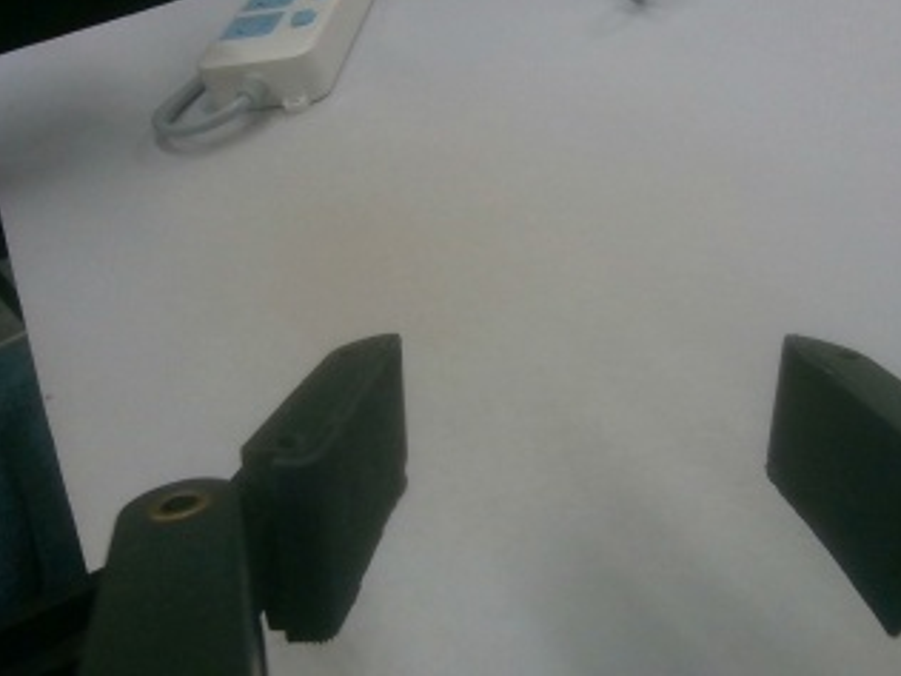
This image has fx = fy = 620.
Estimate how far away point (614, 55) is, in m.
0.342
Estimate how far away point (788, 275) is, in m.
0.224
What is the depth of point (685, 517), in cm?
17.2
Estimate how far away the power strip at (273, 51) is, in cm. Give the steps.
Physical size ≈ 8.0 cm
Endpoints: (206, 51), (349, 51)
Size in pixels = 349 - 206 = 143 px
Depth = focal length × physical size / size in pixels = 620 × 8.0 / 143 = 34.7 cm
